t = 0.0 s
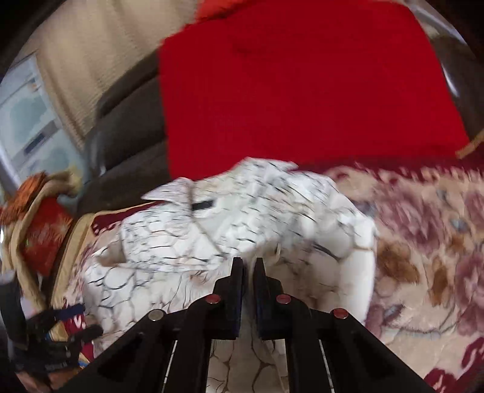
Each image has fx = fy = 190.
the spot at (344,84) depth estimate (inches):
11.4
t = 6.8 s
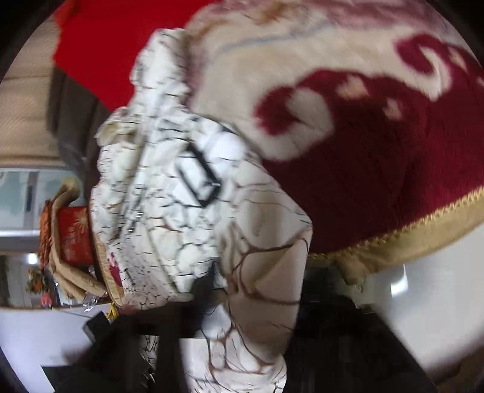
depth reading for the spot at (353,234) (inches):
3.6
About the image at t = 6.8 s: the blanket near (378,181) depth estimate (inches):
3.1
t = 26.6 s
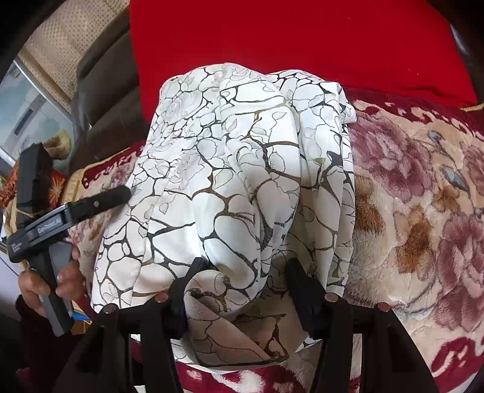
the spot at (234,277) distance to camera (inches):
3.5
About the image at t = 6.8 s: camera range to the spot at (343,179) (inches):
3.4
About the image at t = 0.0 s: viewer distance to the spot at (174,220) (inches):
12.1
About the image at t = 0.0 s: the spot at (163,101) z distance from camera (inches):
16.4
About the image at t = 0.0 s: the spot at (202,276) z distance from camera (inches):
8.6
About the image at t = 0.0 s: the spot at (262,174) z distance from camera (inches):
10.6
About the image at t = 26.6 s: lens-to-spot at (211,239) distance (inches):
3.6
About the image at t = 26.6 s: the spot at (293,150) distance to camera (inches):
4.6
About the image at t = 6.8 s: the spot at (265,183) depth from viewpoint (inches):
3.6
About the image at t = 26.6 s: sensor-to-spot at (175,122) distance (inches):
8.0
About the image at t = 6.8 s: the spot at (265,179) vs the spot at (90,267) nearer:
spot at (265,179)
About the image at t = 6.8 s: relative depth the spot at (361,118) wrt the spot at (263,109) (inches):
-1.1
